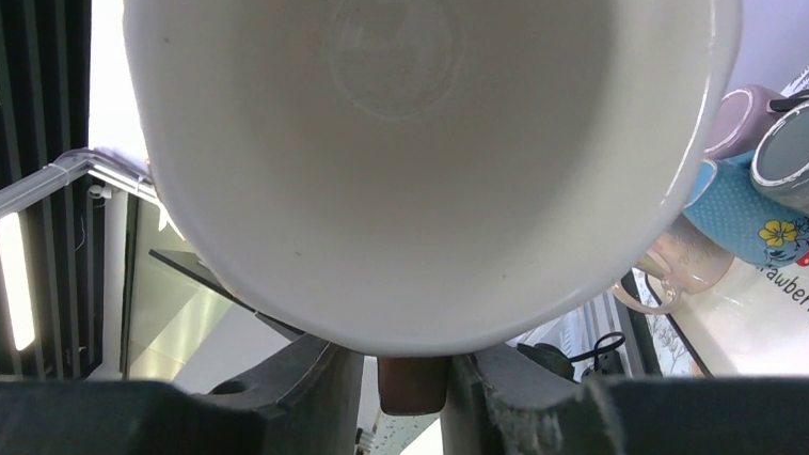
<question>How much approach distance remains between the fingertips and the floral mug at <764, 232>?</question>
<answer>About 182 mm.</answer>
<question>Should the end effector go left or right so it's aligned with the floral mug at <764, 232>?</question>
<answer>Going by the photo, right.</answer>
